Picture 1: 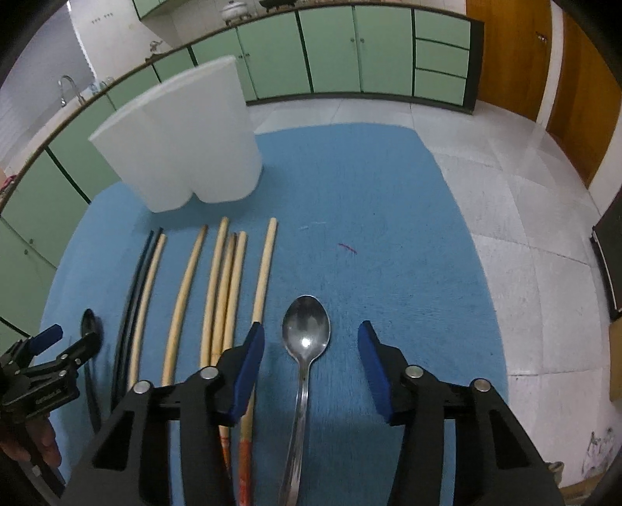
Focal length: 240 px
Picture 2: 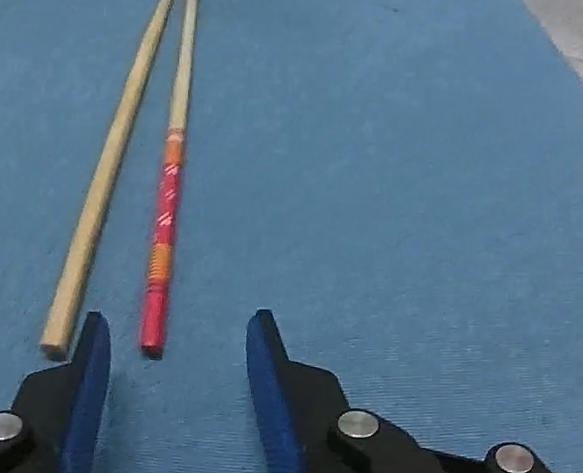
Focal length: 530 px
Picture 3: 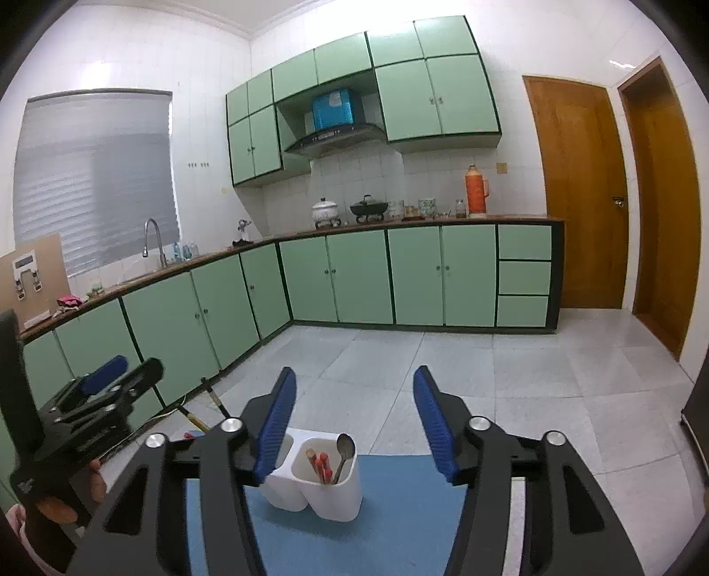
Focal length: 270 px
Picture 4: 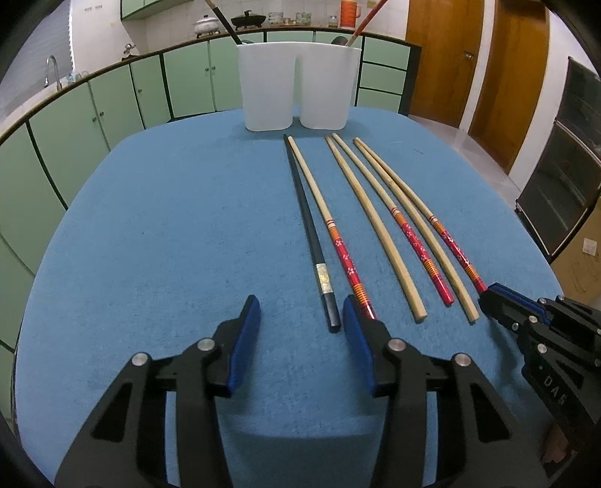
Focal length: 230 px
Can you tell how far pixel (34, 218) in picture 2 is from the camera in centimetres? 16.3 cm
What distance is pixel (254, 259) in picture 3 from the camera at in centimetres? 190.8 cm
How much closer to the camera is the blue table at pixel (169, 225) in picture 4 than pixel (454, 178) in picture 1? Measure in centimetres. 69.8 cm
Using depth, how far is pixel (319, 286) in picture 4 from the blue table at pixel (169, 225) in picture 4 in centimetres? 12.5 cm
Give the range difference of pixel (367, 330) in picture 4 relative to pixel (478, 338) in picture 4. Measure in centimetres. -2.1 cm
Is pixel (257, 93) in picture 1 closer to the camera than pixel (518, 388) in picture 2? No
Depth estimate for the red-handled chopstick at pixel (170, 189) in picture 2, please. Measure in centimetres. 16.7 cm
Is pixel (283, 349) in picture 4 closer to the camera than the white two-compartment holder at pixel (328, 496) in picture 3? Yes
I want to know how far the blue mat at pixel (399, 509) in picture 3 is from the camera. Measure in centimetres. 29.2 cm
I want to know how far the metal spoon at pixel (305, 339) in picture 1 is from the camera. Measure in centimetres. 13.3 cm
